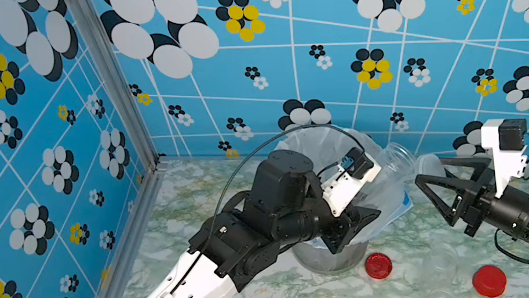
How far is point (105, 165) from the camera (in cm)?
104.4
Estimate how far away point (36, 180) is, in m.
0.800
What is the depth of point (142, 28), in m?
0.962
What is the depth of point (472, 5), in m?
0.929
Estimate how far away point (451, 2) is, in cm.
92.3
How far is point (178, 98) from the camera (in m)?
1.117
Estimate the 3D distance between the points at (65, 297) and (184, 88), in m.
0.555
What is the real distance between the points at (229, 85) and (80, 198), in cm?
43.8
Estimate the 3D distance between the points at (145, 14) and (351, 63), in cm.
47.6
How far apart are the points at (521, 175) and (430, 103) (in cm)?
64.3
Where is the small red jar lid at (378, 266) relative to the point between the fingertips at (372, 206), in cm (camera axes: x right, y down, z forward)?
4.9, 14.9, 33.6
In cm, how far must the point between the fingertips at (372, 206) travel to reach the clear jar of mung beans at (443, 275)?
42.5
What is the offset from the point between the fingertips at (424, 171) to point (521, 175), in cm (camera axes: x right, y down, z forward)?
10.2, 0.9, -7.6
